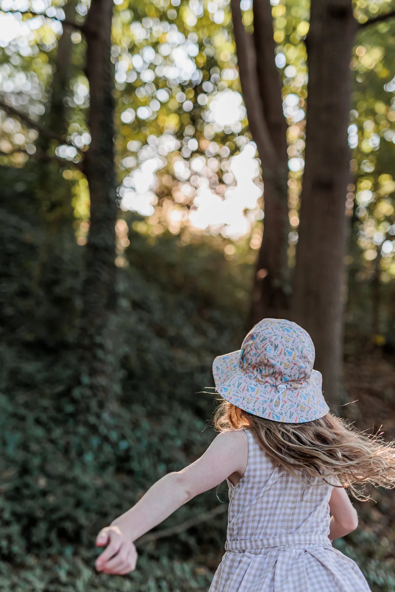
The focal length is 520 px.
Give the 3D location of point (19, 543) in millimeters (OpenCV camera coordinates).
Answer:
(-1415, 1969, 4124)

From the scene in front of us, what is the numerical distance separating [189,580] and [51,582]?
109cm

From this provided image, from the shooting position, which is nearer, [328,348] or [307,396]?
[307,396]

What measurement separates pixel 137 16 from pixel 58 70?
1838 millimetres

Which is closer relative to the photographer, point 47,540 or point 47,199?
point 47,540

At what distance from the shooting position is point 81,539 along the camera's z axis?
4.39 meters

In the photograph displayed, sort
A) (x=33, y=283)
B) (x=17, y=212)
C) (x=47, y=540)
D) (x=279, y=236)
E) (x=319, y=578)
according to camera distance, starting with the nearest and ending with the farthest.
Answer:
(x=319, y=578) < (x=47, y=540) < (x=279, y=236) < (x=33, y=283) < (x=17, y=212)

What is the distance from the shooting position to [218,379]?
2092 millimetres

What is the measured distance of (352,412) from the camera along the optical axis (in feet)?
24.5

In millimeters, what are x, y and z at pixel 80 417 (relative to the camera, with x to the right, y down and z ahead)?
(-1330, 1379, 5894)

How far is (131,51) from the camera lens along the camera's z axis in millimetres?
8751

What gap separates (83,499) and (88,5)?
589 cm

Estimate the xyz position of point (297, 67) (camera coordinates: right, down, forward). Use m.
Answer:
(1.68, -3.85, 8.74)

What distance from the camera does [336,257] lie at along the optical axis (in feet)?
15.0

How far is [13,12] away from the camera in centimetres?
534

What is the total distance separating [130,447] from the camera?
19.1 ft

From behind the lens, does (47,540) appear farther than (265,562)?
Yes

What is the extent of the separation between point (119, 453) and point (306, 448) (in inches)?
167

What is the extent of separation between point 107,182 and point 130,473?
340 cm

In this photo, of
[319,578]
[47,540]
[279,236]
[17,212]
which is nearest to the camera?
[319,578]

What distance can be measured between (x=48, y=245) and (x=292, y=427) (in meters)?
7.29

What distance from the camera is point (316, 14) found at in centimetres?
446

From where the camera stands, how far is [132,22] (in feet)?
28.7
